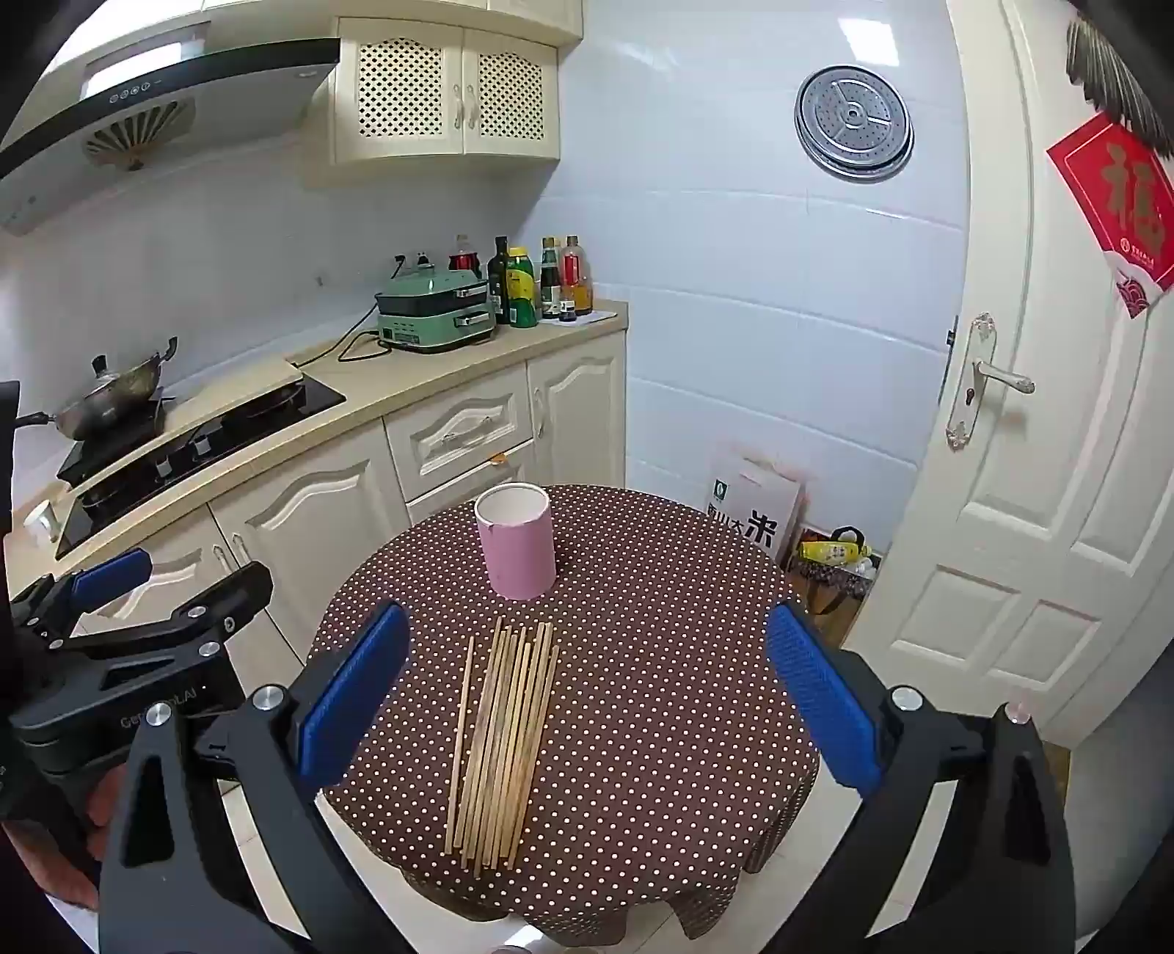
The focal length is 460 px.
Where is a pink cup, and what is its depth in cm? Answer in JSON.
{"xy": [511, 574], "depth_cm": 47.4}
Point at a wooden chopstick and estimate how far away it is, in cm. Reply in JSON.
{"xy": [454, 783], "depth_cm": 29.4}
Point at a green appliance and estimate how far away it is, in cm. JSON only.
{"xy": [430, 310], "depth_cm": 99.4}
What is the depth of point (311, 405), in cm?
81.5
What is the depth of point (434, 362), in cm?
98.8
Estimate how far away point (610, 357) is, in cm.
132.3
